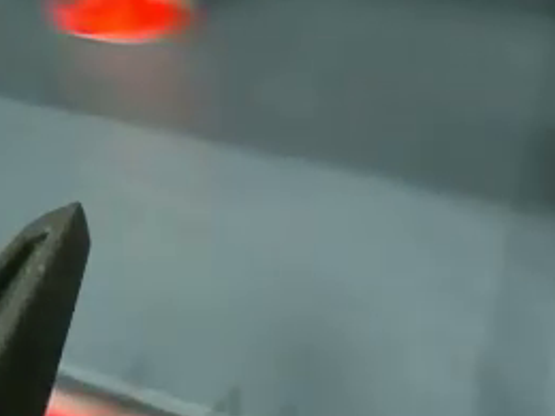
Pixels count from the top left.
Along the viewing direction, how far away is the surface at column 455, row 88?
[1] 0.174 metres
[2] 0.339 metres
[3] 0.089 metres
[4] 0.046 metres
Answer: [2]
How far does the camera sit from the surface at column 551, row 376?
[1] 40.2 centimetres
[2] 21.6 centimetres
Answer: [2]
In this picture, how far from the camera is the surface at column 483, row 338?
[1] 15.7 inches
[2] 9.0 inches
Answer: [2]
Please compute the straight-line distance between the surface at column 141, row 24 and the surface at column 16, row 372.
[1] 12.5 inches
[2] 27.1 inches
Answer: [1]
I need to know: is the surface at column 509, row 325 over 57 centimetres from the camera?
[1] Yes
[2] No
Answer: [2]
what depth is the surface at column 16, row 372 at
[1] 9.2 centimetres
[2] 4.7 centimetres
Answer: [1]
